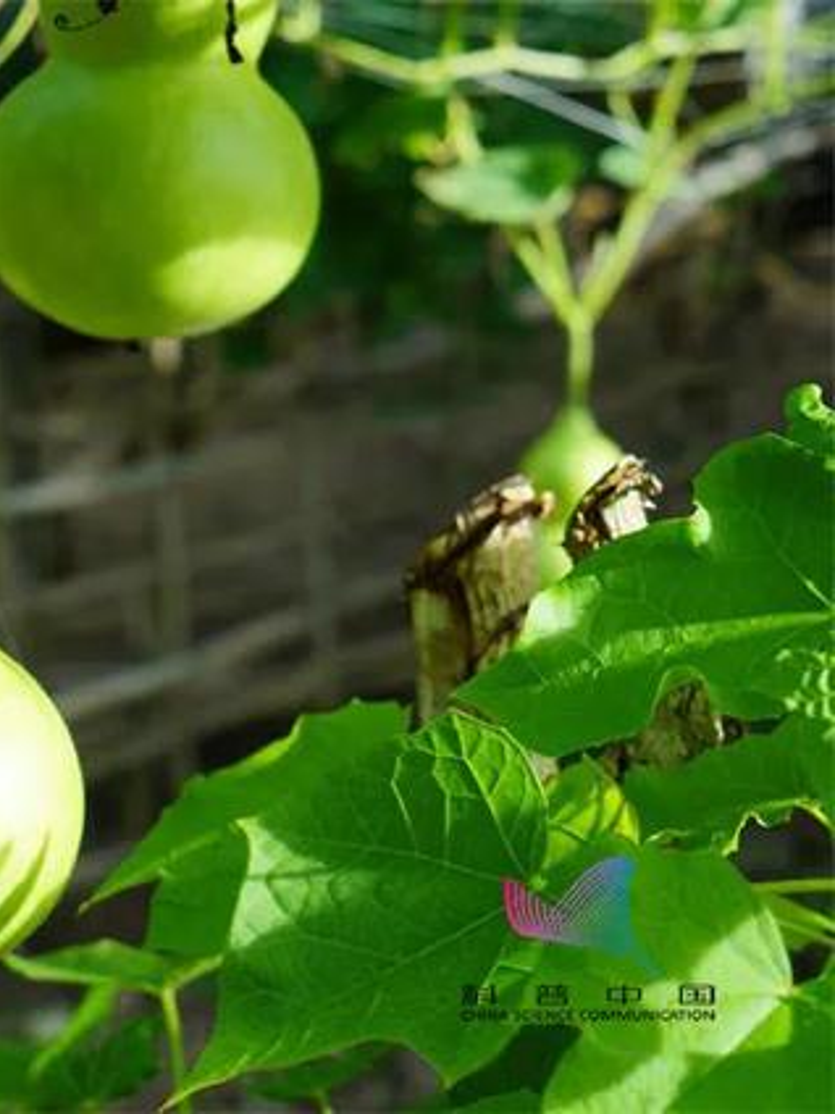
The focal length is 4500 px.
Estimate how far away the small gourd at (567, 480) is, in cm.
197.8
